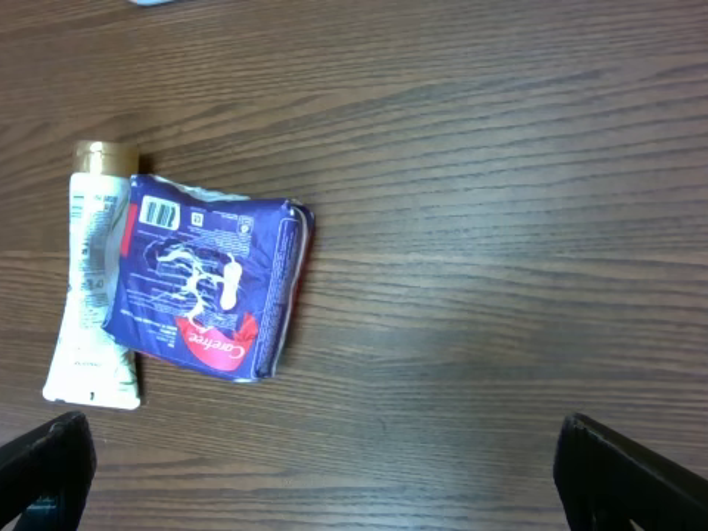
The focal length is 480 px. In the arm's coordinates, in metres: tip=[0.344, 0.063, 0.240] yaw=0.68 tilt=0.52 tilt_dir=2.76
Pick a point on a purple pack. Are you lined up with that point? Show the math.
Purple pack: pixel (213, 251)
Spot straight below the gripper: (418, 319)
Gap right in the picture ~ -0.131 m
Gap up in the picture ~ 0.047 m
Picture right, in the arm's axes = (cos(yaw), sin(yaw)) = (cos(0.68), sin(0.68)) = (0.778, 0.629)
Picture up, in the arm's axes = (-sin(yaw), cos(yaw)) = (-0.629, 0.778)
Move = gap right * picture right + gap up * picture up = -0.131 * (0.778, 0.629) + 0.047 * (-0.629, 0.778) = (-0.131, -0.046) m
Target = tip + move = (0.344, 0.063) + (-0.131, -0.046) = (0.213, 0.017) m
Length of the move = sqrt((-0.131)**2 + (-0.046)**2) = 0.139 m
Lined up (within 0.02 m)? 0.139 >= 0.02, so no
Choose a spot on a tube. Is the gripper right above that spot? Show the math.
Tube: pixel (92, 375)
Spot straight below the gripper: (418, 319)
Gap right in the picture ~ -0.253 m
Gap up in the picture ~ -0.050 m
Picture right, in the arm's axes = (cos(yaw), sin(yaw)) = (cos(0.68), sin(0.68)) = (0.778, 0.629)
Picture up, in the arm's axes = (-sin(yaw), cos(yaw)) = (-0.629, 0.778)
Move = gap right * picture right + gap up * picture up = -0.253 * (0.778, 0.629) + (-0.050) * (-0.629, 0.778) = (-0.165, -0.198) m
Target = tip + move = (0.344, 0.063) + (-0.165, -0.198) = (0.179, -0.135) m
Length of the move = sqrt((-0.165)**2 + (-0.198)**2) = 0.258 m
Lined up (within 0.02 m)? 0.258 >= 0.02, so no
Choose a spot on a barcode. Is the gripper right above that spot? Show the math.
Barcode: pixel (160, 211)
Spot straight below the gripper: (418, 319)
Gap right in the picture ~ -0.174 m
Gap up in the picture ~ 0.074 m
Picture right, in the arm's axes = (cos(yaw), sin(yaw)) = (cos(0.68), sin(0.68)) = (0.778, 0.629)
Picture up, in the arm's axes = (-sin(yaw), cos(yaw)) = (-0.629, 0.778)
Move = gap right * picture right + gap up * picture up = -0.174 * (0.778, 0.629) + 0.074 * (-0.629, 0.778) = (-0.182, -0.052) m
Target = tip + move = (0.344, 0.063) + (-0.182, -0.052) = (0.162, 0.011) m
Length of the move = sqrt((-0.182)**2 + (-0.052)**2) = 0.189 m
Lined up (within 0.02 m)? 0.189 >= 0.02, so no
